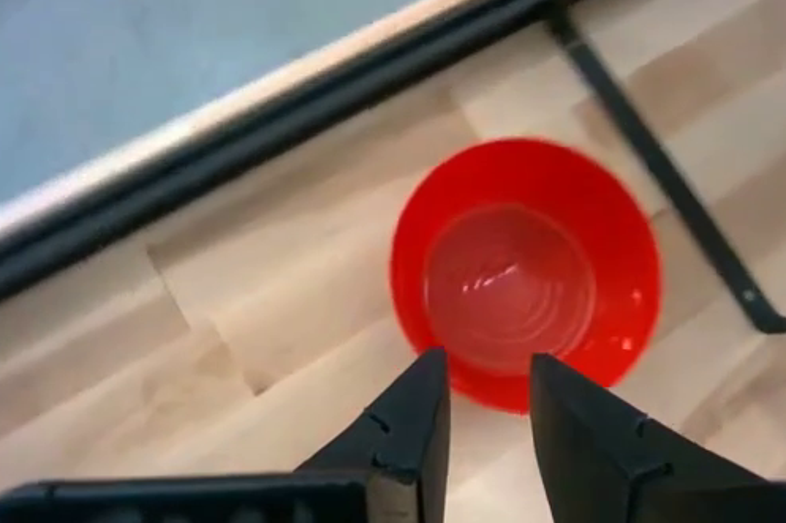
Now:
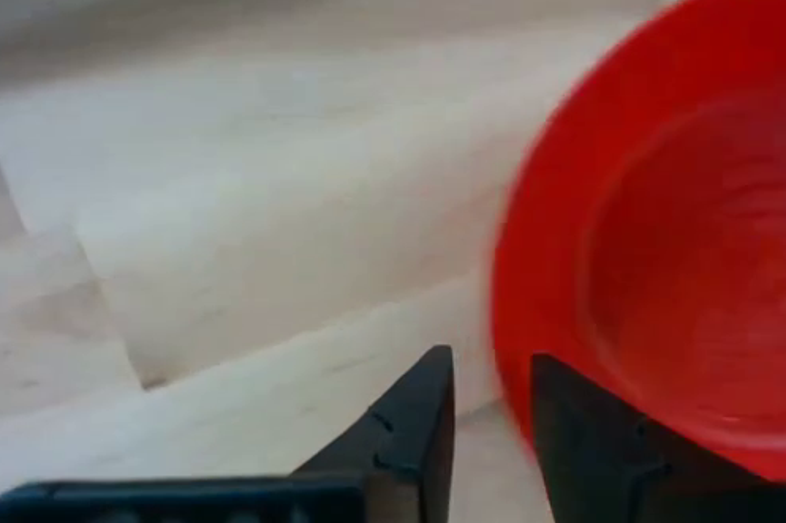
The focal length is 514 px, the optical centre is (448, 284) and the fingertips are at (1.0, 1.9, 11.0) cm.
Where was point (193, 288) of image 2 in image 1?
[271, 338]
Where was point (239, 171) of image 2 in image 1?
[285, 275]
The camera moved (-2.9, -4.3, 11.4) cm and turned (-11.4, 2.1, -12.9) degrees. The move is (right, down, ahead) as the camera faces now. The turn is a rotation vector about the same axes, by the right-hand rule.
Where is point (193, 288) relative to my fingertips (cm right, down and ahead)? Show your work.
Same point in image 1: (271, 338)
Lens distortion: small
Corrected for the turn = (271, 338) rotated by (11.4, -2.1, 12.9) degrees = (252, 192)
Parallax in y = 192 − 288 = -96 px
Pixels from centre = 192 − 284 = -92 px
Depth = (focal length × move down − pixels from centre × move ahead) ÷ parallax = (514 × (-4.3) − (-92) × 11.4) ÷ (-96) = (-2210.2 − (-1048.8)) ÷ (-96) = -1161.4 ÷ (-96) = 12.1 cm
Right of the camera = (x − centre x) × depth ÷ focal length = (193 − 448) × 12.1 ÷ 514 = -6.0 cm
Down from the camera = (y − centre y) × depth ÷ focal length = (288 − 284) × 12.1 ÷ 514 = 0.1 cm
Offset = (right, down, depth) − fingertips = (-6.0, 0.1, 12.1) − (1.0, 1.9, 11.0) = (-7.0, -1.8, 1.1) cm
If I closed now, would that point be between the fingertips? no
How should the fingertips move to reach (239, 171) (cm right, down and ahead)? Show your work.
Same point in image 1: (285, 275)
Lens distortion: small
Corrected for the turn = (285, 275) rotated by (11.4, -2.1, 12.9) degrees = (277, 131)
Parallax in y = 131 − 171 = -40 px
Pixels from centre = 131 − 284 = -153 px
Depth = (focal length × move down − pixels from centre × move ahead) ÷ parallax = (514 × (-4.3) − (-153) × 11.4) ÷ (-40) = (-2210.2 − (-1744.2)) ÷ (-40) = -466 ÷ (-40) = 11.7 cm
Right of the camera = (x − centre x) × depth ÷ focal length = (239 − 448) × 11.7 ÷ 514 = -4.8 cm
Down from the camera = (y − centre y) × depth ÷ focal length = (171 − 284) × 11.7 ÷ 514 = -2.6 cm
Offset = (right, down, depth) − fingertips = (-4.8, -2.6, 11.7) − (1.0, 1.9, 11.0) = (-5.8, -4.5, 0.7) cm
If I closed now, would that point be between the fingertips? no
